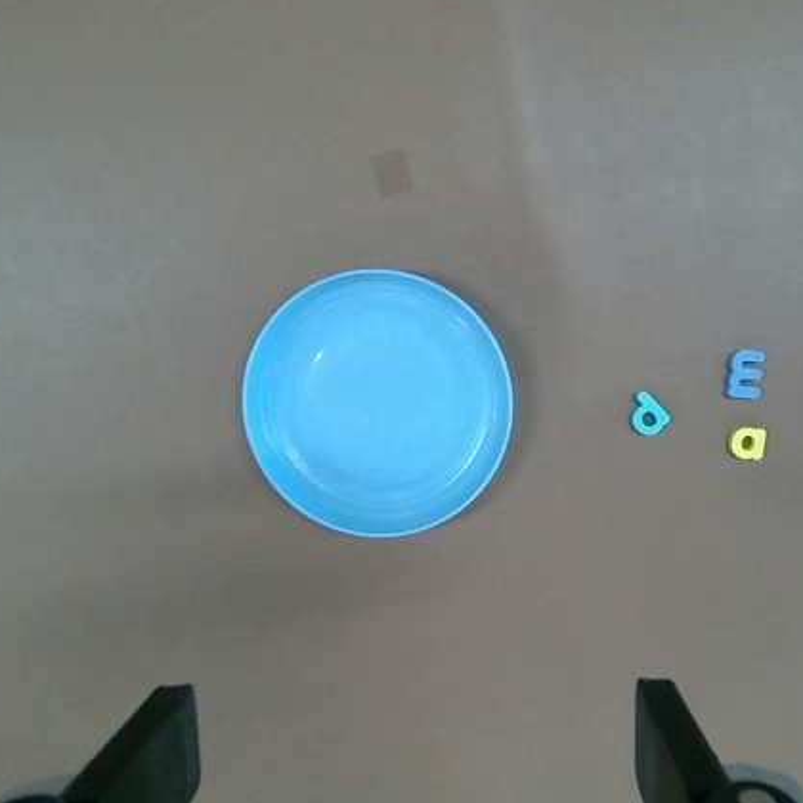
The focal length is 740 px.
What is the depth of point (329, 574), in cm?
58.5
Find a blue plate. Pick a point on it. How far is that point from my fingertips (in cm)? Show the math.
Where the fingertips would meet: at (420, 695), depth ≈ 16.4 cm
Blue plate: at (377, 379), depth ≈ 55.7 cm
Forward = object depth - fingertip depth = 55.7 - 16.4 = 39.3 cm
Right of the fingertips ≈ -5.6 cm
Down from the fingertips ≈ -8.9 cm
Distance = √(forward² + right² + down²) = √(39.3² + (-5.6)² + (-8.9)²) = 40.7 cm
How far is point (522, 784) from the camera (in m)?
0.612
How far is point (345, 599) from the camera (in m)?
0.587
